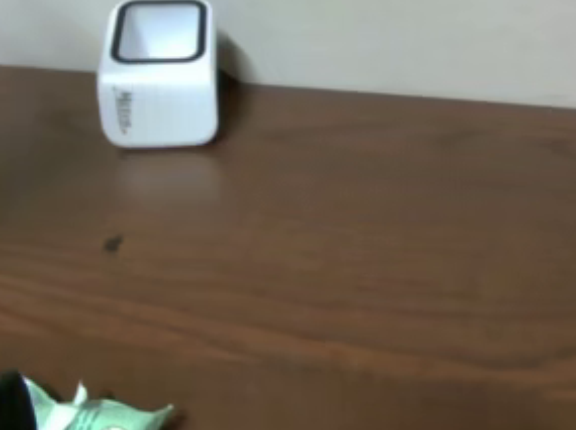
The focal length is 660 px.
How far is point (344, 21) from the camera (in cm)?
59.4
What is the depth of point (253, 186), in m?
0.470
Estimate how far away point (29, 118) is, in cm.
55.5
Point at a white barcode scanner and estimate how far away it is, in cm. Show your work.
Pixel: (158, 71)
Endpoints: (98, 72), (217, 72)
Size in pixels = 217 − 98 = 119 px
Real size ≈ 8.8 cm
Depth = focal length × real size / size in pixels = 660 × 8.8 / 119 = 48.8 cm
